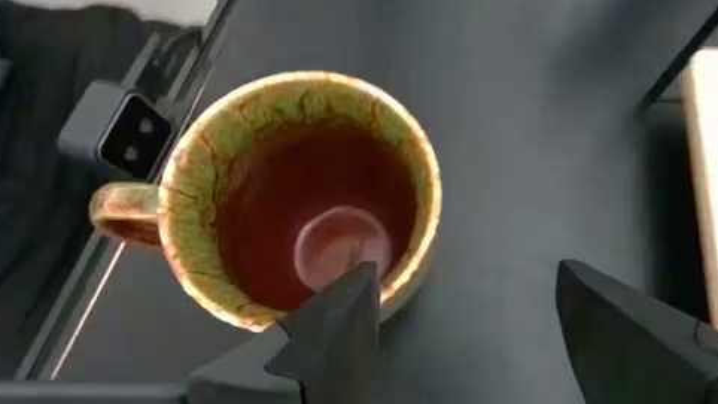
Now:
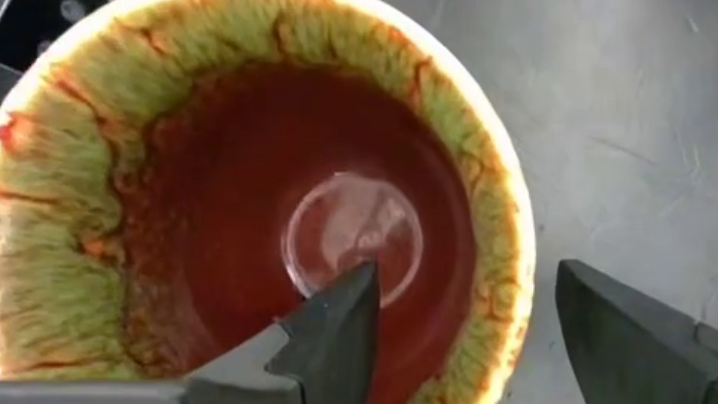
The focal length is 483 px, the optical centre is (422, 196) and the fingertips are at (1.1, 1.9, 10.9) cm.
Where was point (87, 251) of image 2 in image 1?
[205, 228]
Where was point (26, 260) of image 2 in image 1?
[184, 225]
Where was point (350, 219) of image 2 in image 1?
[344, 240]
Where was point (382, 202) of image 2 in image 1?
[364, 226]
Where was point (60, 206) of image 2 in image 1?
[195, 201]
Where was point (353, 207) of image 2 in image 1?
[345, 231]
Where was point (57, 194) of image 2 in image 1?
[194, 194]
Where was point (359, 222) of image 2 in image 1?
[350, 242]
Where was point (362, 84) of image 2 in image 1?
[344, 128]
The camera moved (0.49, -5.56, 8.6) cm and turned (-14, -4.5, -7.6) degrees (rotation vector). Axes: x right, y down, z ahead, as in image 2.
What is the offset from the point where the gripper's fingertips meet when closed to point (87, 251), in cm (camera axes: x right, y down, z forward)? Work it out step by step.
In image 1: (205, 228)
Lens distortion: small
Corrected for the turn = (205, 228) rotated by (14, 4.5, 7.6) degrees = (251, 84)
Shift in y = 84 - 251 = -167 px
Pixels from centre = 84 - 196 = -112 px
Depth = (focal length * move down - pixels from centre * move ahead) / shift = (483 * (-5.56) - (-112) * 8.6) / (-167) = (-2685.48 - (-963.2)) / (-167) = -1722.28 / (-167) = 10.3 cm
Right of the camera = (x - centre x) * depth / focal length = (87 - 422) * 10.3 / 483 = -7.1 cm
Down from the camera = (y - centre y) * depth / focal length = (251 - 196) * 10.3 / 483 = 1.2 cm
Offset = (right, down, depth) - fingertips = (-7.1, 1.2, 10.3) - (1.1, 1.9, 10.9) = (-8.2, -0.7, -0.6) cm
Between the fingers? no
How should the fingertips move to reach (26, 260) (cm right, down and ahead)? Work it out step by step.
In image 1: (184, 225)
Lens distortion: small
Corrected for the turn = (184, 225) rotated by (14, 4.5, 7.6) degrees = (231, 78)
Shift in x = 231 - 26 = 205 px
Pixels from centre = 231 - 422 = -191 px
Depth = (focal length * move right - pixels from centre * move ahead) / shift = (483 * 0.49 - (-191) * 8.6) / 205 = (236.67 - (-1642.6)) / 205 = 1879.27 / 205 = 9.2 cm
Right of the camera = (x - centre x) * depth / focal length = (26 - 422) * 9.2 / 483 = -7.5 cm
Down from the camera = (y - centre y) * depth / focal length = (260 - 196) * 9.2 / 483 = 1.2 cm
Offset = (right, down, depth) - fingertips = (-7.5, 1.2, 9.2) - (1.1, 1.9, 10.9) = (-8.6, -0.7, -1.7) cm
Between the fingers? no
